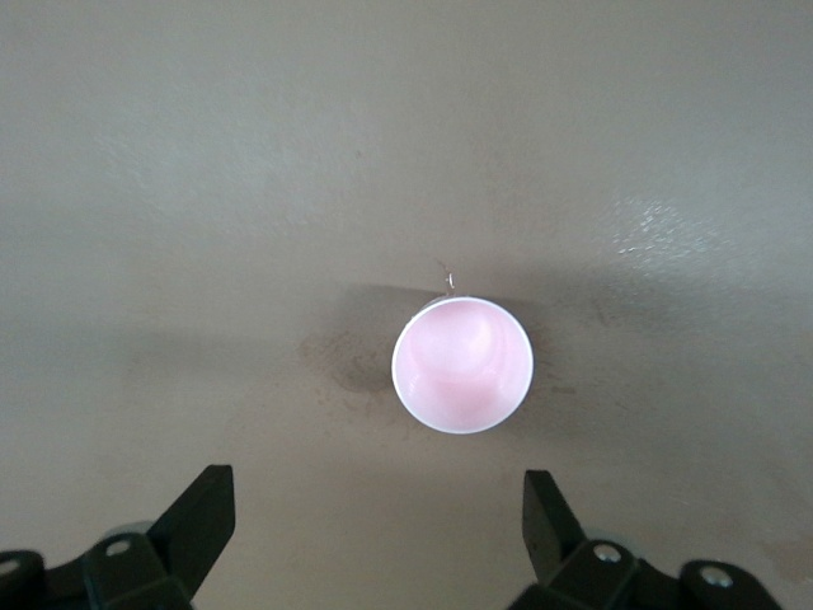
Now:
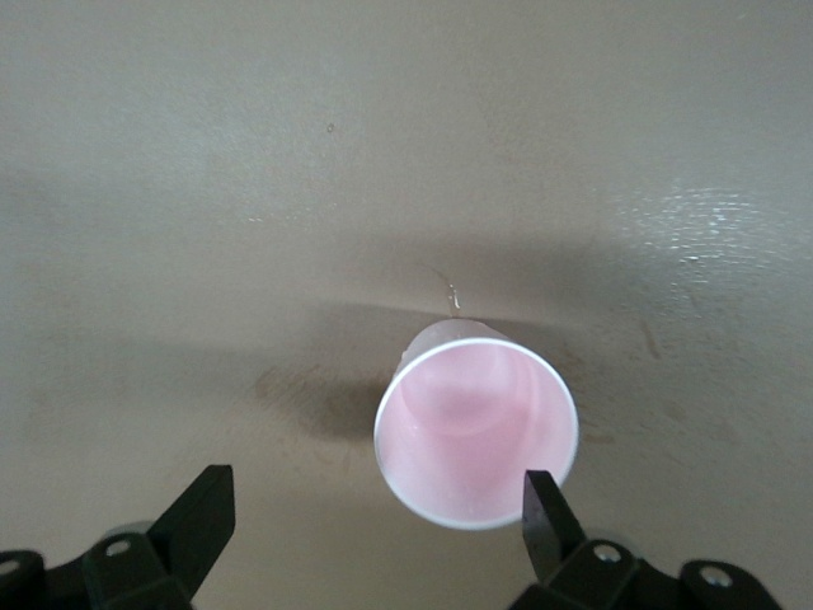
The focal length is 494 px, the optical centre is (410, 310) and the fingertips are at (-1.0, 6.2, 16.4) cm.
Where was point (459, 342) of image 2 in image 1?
[451, 300]
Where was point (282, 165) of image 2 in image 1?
[322, 181]
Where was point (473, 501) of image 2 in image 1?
[462, 419]
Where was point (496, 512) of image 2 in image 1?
[478, 425]
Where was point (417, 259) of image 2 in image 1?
[422, 250]
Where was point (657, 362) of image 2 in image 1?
[605, 330]
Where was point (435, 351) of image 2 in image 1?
[432, 307]
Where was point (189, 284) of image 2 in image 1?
[251, 270]
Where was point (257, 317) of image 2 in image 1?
[301, 295]
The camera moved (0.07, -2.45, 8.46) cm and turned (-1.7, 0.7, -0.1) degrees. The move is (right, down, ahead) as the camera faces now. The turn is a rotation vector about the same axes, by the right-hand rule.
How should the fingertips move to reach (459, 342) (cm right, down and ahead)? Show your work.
Same point in image 1: (451, 300)
Lens distortion: small
With the camera's turn undone = (451, 300) rotated by (1.7, -0.7, 0.1) degrees = (445, 285)
Disparity in y = 285 - 342 = -57 px
Pixels from centre = 285 - 310 = -25 px
Depth = (focal length * move down - pixels from centre * move ahead) / disparity = (494 * (-2.45) - (-25) * 8.46) / (-57) = (-1210.3 - (-211.5)) / (-57) = -998.8 / (-57) = 17.5 cm
Right of the camera = (x - centre x) * depth / focal length = (459 - 410) * 17.5 / 494 = 1.7 cm
Down from the camera = (y - centre y) * depth / focal length = (342 - 310) * 17.5 / 494 = 1.1 cm
Offset = (right, down, depth) - fingertips = (1.7, 1.1, 17.5) - (-1.0, 6.2, 16.4) = (2.7, -5.1, 1.1) cm
Is that point where the fingertips would close? no
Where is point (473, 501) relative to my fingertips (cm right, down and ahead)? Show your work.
Same point in image 1: (462, 419)
Lens distortion: small
With the camera's turn undone = (462, 419) rotated by (1.7, -0.7, 0.1) degrees = (455, 404)
Disparity in y = 404 - 501 = -97 px
Pixels from centre = 404 - 310 = 94 px
Depth = (focal length * move down - pixels from centre * move ahead) / disparity = (494 * (-2.45) - 94 * 8.46) / (-97) = (-1210.3 - 795.24) / (-97) = -2005.54 / (-97) = 20.7 cm
Right of the camera = (x - centre x) * depth / focal length = (473 - 410) * 20.7 / 494 = 2.6 cm
Down from the camera = (y - centre y) * depth / focal length = (501 - 310) * 20.7 / 494 = 8.0 cm
Offset = (right, down, depth) - fingertips = (2.6, 8.0, 20.7) - (-1.0, 6.2, 16.4) = (3.6, 1.8, 4.3) cm
Is that point where the fingertips would close? no
